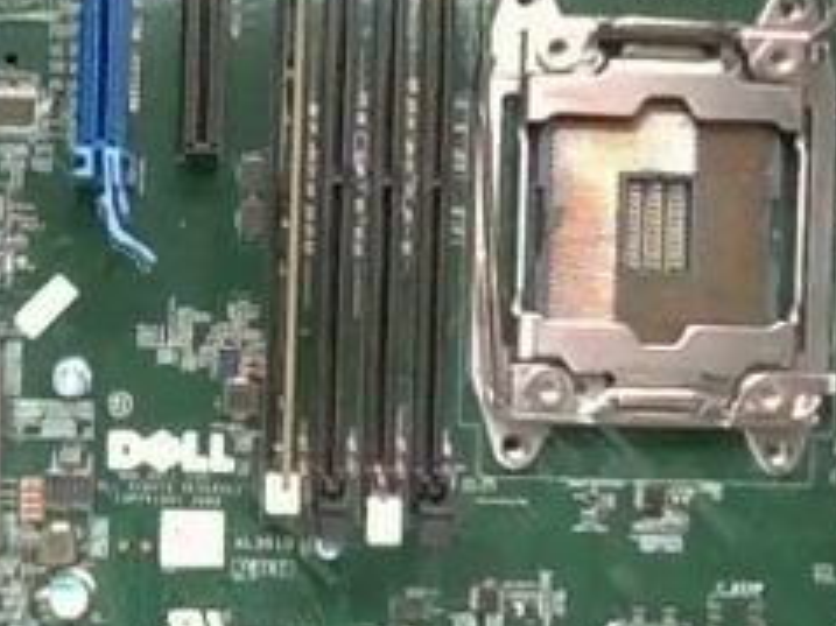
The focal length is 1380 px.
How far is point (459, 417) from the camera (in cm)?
29.1
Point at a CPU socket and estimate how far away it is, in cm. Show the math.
Location: (655, 155)
Edges: (652, 423), (657, 17)
Apparent size = √((657 − 652)² + (423 − 17)²) = 406 px
Physical size ≈ 8.4 cm
Depth = focal length × physical size / apparent size = 1380 × 8.4 / 406 = 28.6 cm
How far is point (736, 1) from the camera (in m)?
0.291
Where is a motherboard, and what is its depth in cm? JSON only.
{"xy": [390, 271], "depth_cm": 28.8}
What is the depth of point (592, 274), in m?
0.289
